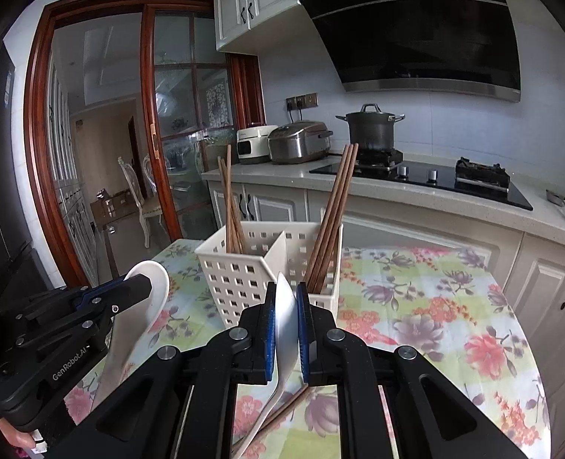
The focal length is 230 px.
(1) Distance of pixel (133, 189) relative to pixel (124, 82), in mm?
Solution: They're about 3131 mm apart.
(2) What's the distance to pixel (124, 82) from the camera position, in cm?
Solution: Its depth is about 311.9 cm.
